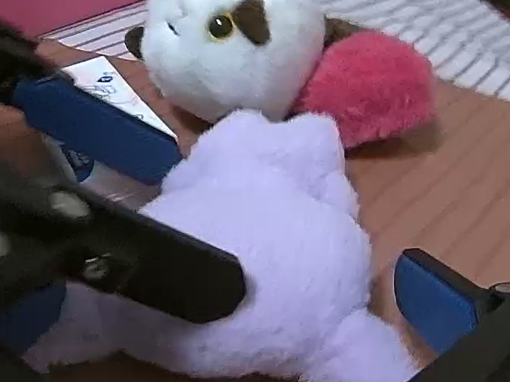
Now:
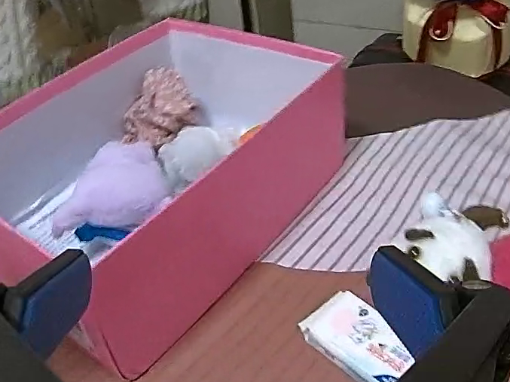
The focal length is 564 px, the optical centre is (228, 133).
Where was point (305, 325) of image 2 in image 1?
hidden
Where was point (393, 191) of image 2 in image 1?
hidden
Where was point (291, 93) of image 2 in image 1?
out of view
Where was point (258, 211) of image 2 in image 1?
out of view
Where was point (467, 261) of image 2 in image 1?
out of view
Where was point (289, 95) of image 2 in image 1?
out of view
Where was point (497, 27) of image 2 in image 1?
out of view
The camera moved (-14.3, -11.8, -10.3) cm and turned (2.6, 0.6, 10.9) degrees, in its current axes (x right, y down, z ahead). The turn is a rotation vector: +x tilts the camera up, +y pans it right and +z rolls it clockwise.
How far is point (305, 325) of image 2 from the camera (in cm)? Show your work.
In image 1: hidden, so can't triangulate
Estimated depth ≈ 34.0 cm
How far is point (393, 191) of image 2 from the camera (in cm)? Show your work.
In image 1: hidden, so can't triangulate
Estimated depth ≈ 46.1 cm
